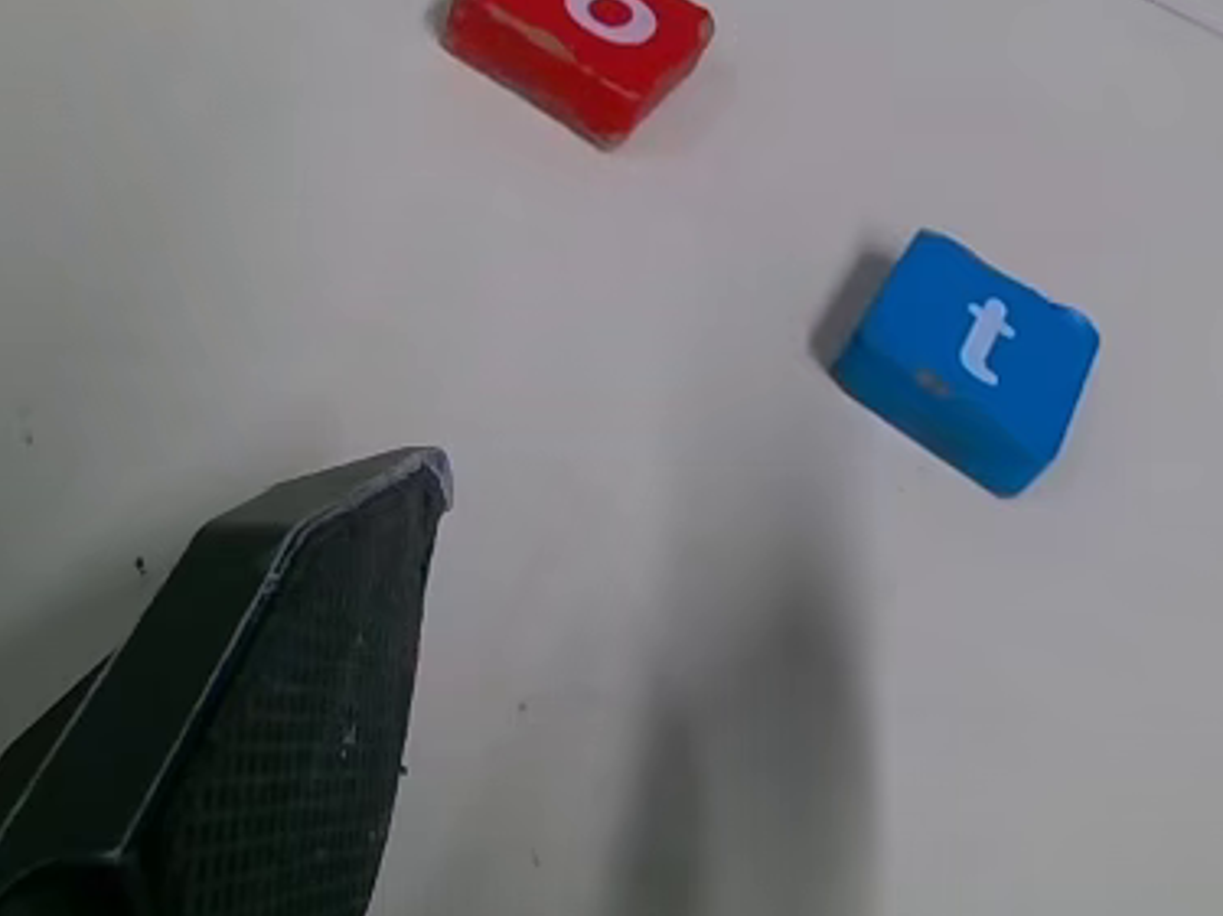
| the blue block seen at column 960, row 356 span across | 3.0 cm |
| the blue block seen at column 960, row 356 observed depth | 17.3 cm |
